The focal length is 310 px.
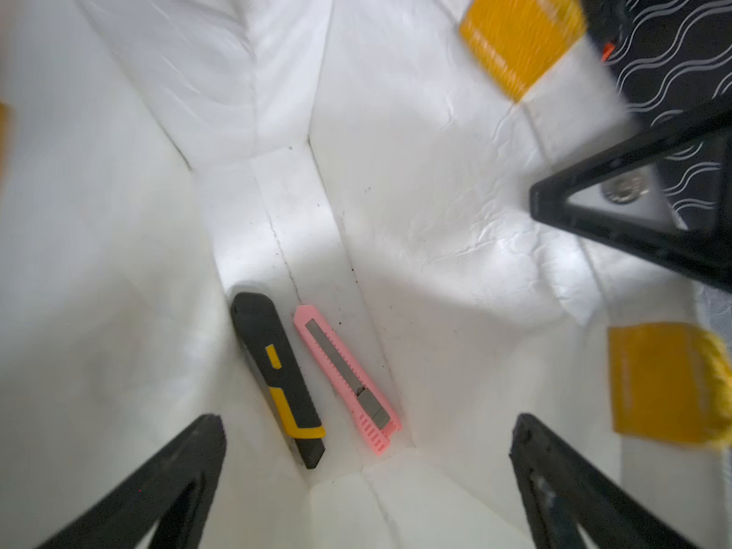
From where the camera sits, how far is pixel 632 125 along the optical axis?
0.112m

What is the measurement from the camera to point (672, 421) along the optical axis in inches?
4.35

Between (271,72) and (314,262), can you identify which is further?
(314,262)

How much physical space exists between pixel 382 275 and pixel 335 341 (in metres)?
0.077

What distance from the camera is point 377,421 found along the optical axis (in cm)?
28.4

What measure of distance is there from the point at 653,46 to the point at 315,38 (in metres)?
0.480

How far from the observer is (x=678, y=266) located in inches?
4.26

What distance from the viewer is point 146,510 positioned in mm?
69

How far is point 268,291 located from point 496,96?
0.772 ft

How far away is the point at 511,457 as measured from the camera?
0.101 m

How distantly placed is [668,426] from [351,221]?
0.235 metres

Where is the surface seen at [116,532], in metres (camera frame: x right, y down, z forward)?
(-0.048, 0.047, 0.062)

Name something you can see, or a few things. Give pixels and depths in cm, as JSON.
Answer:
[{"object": "black-and-yellow cutter", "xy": [278, 371], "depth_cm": 26.7}, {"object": "slim pink plastic art knife", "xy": [347, 380], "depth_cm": 28.7}, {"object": "white fabric pouch", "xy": [411, 142], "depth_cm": 18.9}]

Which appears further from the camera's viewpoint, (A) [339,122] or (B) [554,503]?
(A) [339,122]

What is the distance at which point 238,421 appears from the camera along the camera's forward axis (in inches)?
8.86

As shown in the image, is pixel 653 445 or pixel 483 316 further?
pixel 483 316

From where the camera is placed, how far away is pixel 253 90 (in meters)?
0.210

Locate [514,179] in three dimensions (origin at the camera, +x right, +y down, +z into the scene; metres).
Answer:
(0.072, -0.044, 0.147)
